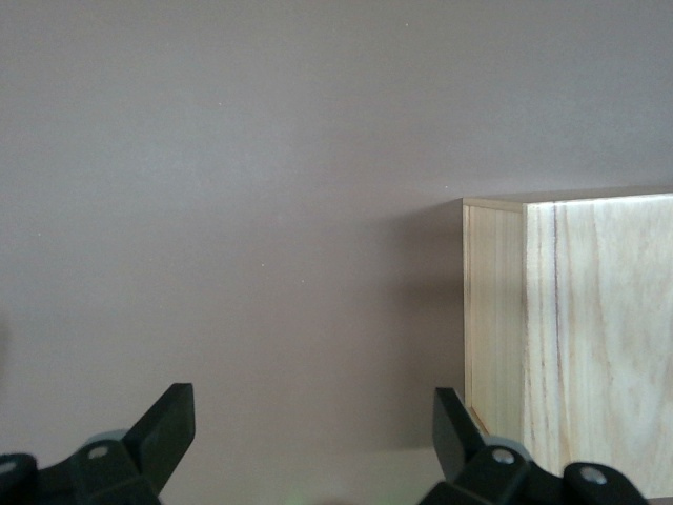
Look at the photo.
camera-to-spot at column 224, row 174 distance: 59.9 centimetres
nearer the camera, the spot at column 557, row 73 or the spot at column 586, row 274: the spot at column 586, row 274
the spot at column 78, row 390 distance from viewpoint: 65.4 centimetres
depth of the spot at column 184, row 176: 59.8 centimetres
depth reading for the spot at column 231, row 458: 67.6 centimetres
the spot at column 514, row 464 → the spot at column 78, row 390 length: 74.2 centimetres
distance from the spot at column 231, row 458 to the spot at column 557, row 73: 78.2 centimetres
